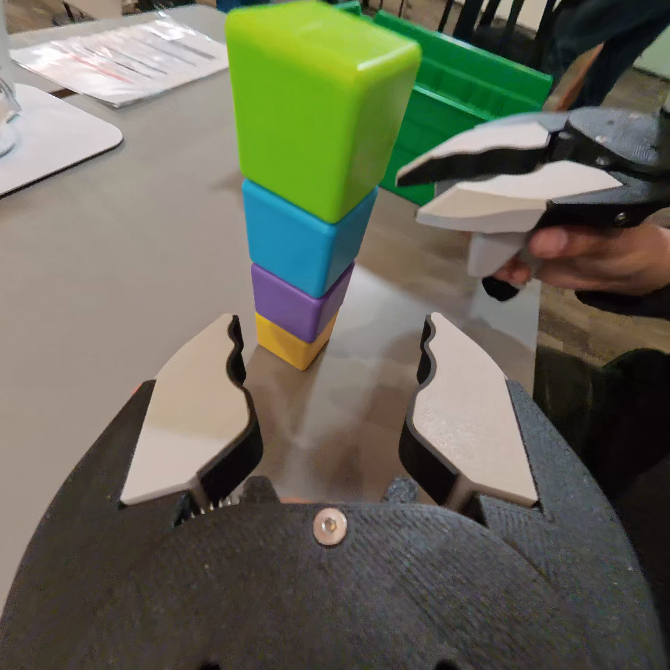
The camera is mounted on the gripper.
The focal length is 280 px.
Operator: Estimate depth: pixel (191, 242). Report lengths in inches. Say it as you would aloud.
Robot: ten inches
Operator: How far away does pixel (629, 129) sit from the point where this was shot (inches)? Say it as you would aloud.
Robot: six inches
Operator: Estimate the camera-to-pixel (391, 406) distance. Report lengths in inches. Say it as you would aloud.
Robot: eight inches
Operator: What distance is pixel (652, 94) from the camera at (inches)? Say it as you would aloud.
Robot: one hundred forty-six inches
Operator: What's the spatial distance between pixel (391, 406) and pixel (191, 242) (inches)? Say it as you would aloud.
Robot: nine inches
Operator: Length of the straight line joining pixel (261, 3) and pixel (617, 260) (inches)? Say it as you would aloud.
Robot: one hundred thirty inches
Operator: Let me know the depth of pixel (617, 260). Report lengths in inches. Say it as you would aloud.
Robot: seven inches
